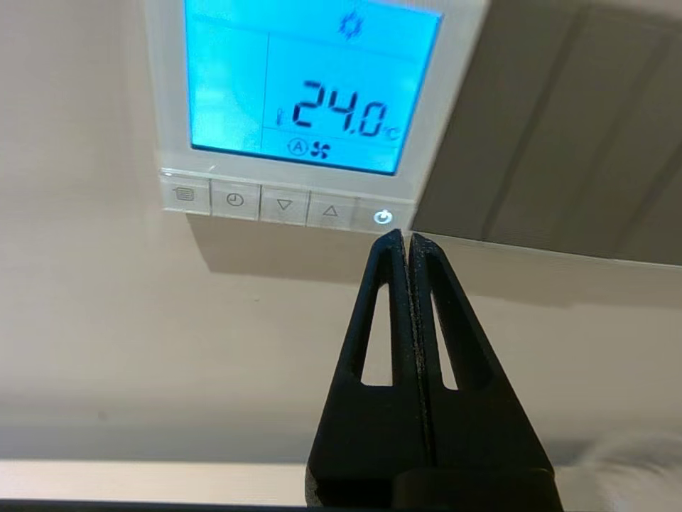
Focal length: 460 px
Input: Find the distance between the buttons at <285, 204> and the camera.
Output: About 15.7 centimeters
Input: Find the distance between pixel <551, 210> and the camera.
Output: About 16.5 centimeters
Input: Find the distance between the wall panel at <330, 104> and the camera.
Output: About 13.6 centimeters
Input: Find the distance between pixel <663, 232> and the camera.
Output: About 17.4 centimeters
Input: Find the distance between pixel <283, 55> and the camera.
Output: About 12.6 centimeters
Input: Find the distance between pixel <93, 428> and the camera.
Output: About 28.4 centimeters
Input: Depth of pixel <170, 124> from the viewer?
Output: About 13.7 centimeters
